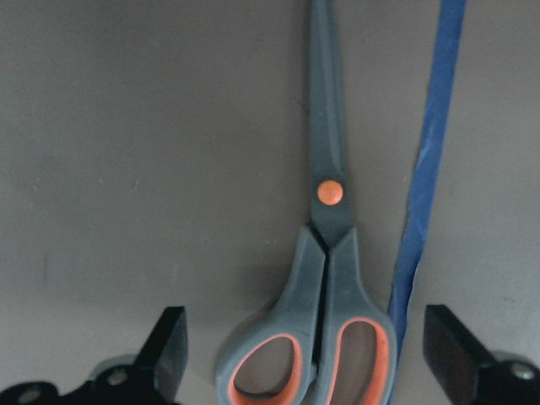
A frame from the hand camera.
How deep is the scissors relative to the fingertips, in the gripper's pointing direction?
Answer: 7 mm
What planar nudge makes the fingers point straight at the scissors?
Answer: right: 9 mm; up: 16 mm
